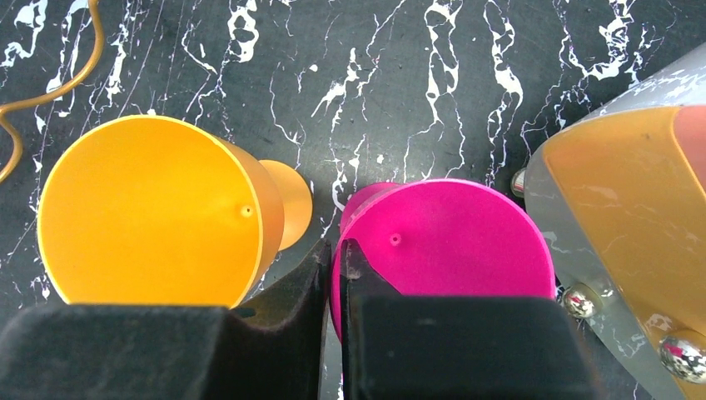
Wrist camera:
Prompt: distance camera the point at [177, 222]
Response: About 19.2 centimetres.

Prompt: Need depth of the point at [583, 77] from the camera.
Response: The camera is 29.2 centimetres from the point at [583, 77].

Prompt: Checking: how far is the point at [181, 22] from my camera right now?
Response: I'd say 28.7 centimetres.

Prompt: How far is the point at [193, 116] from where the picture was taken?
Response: I'd estimate 29.0 centimetres.

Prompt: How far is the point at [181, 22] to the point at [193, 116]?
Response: Roughly 7.6 centimetres.

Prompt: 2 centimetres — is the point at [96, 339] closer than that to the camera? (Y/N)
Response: N

